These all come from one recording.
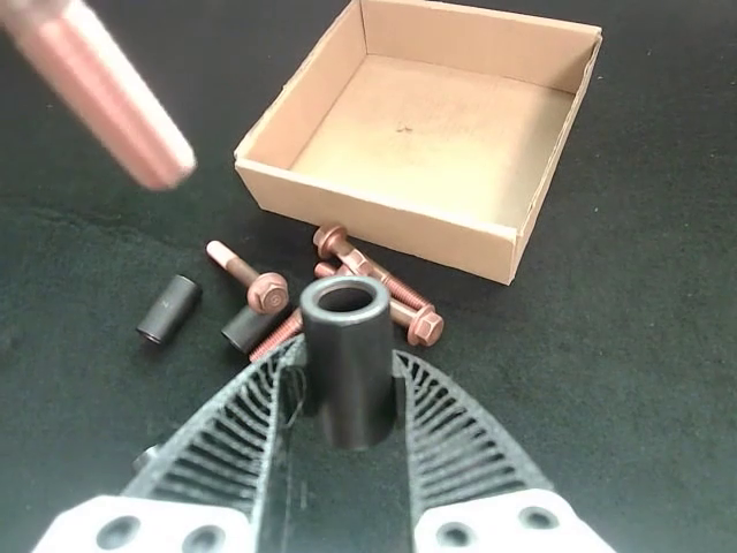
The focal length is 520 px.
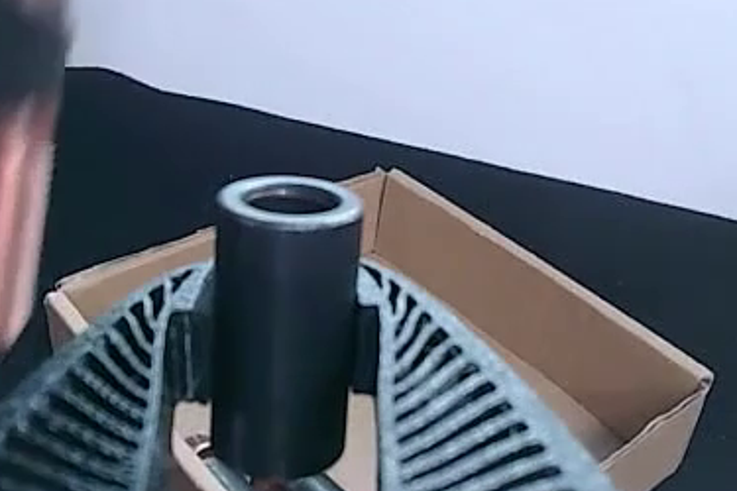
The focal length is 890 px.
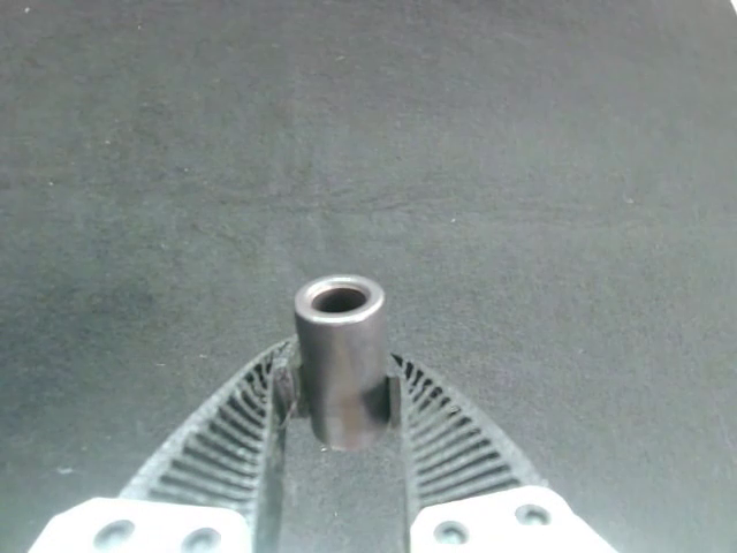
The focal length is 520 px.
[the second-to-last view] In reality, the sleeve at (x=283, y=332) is 2.0 centimeters wide.
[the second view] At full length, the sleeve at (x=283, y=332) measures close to 4.2 centimeters.
